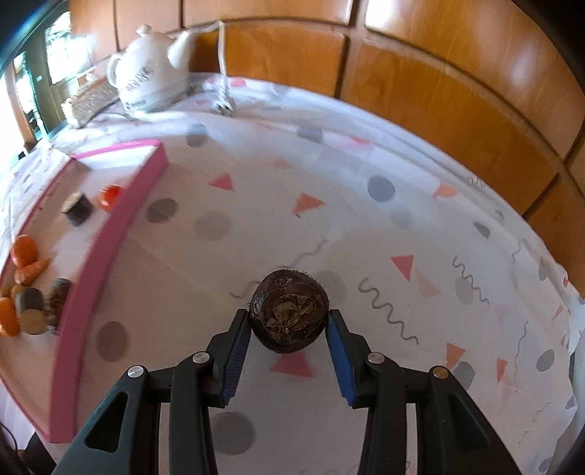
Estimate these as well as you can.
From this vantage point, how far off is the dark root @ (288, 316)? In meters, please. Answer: 0.11m
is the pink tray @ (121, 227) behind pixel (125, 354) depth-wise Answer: Yep
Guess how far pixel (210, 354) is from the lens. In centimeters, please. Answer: 8cm
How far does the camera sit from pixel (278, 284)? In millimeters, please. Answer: 117mm
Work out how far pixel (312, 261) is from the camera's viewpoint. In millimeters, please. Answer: 171mm
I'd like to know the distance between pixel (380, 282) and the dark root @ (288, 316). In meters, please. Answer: 0.09m
